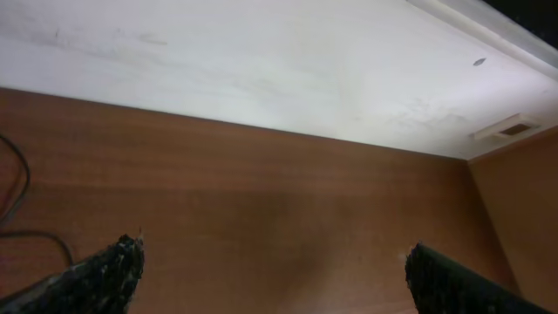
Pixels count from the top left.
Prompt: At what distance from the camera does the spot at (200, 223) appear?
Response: Roughly 487mm from the viewpoint.

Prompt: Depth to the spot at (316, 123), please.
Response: Looks like 655mm.

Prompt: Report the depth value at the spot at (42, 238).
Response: That's 378mm.

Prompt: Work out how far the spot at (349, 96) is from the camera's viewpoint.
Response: I'd estimate 569mm.

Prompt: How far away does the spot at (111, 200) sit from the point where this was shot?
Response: That's 436mm.

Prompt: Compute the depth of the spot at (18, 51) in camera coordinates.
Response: Roughly 373mm from the viewpoint.

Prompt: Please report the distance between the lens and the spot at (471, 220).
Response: 901mm or so.

